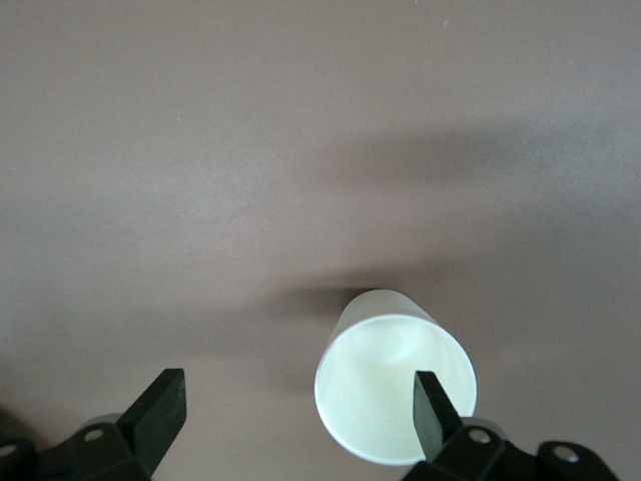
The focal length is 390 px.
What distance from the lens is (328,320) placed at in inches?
10.46

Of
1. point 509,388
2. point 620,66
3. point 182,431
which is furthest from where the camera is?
point 182,431

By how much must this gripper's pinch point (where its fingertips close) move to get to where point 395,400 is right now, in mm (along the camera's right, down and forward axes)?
(52, 28, 60)

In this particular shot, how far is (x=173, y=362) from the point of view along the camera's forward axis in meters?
0.28

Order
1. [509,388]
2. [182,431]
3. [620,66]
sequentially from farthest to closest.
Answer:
1. [182,431]
2. [509,388]
3. [620,66]

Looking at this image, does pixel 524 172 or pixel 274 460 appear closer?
pixel 524 172

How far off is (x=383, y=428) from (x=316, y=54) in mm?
219

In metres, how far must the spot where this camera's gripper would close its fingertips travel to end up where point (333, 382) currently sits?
0.05

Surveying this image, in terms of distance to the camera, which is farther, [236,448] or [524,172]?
[236,448]

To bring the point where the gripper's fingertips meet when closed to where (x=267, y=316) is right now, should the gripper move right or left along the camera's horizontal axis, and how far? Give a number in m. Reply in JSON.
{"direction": "left", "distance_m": 0.028}

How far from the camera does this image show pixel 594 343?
25.8 cm

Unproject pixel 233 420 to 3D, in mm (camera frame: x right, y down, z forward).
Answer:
(-66, 128, 282)

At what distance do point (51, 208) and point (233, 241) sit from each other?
0.13 metres

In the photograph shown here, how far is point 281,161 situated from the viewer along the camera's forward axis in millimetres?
251

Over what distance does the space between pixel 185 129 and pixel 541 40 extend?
0.742 ft

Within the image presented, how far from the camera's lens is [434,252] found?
0.834 feet

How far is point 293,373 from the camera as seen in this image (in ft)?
0.90

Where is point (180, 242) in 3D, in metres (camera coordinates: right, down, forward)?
(-0.097, -0.002, 0.263)

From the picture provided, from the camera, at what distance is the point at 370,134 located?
9.64 inches

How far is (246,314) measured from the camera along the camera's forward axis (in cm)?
26.8

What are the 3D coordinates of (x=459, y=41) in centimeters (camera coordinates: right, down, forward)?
(8.2, -12.3, 23.3)

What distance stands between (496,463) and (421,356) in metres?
0.16

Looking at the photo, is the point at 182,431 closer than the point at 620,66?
No

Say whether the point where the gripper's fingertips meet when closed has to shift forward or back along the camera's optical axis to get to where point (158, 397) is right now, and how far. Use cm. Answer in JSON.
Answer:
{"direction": "back", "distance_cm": 3.6}

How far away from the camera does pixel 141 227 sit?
26.3 centimetres

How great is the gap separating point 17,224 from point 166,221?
0.352 ft

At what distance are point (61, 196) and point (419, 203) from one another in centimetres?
24.1
